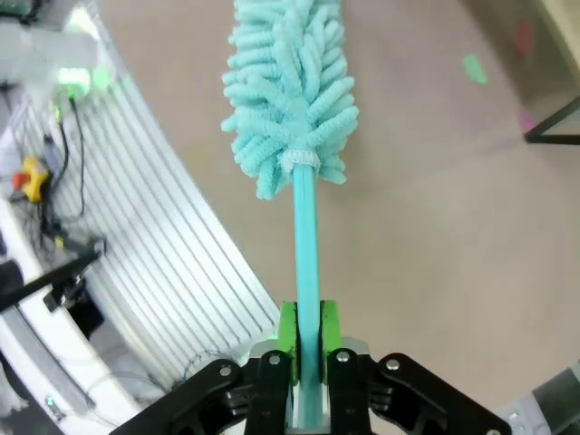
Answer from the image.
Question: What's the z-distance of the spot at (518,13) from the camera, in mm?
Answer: ~276mm.

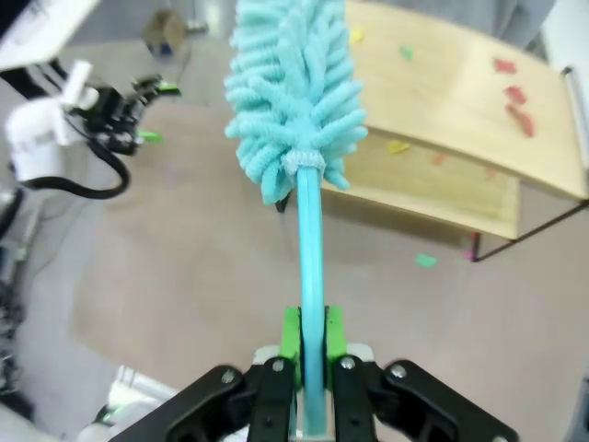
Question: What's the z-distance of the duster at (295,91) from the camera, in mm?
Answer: ~131mm.

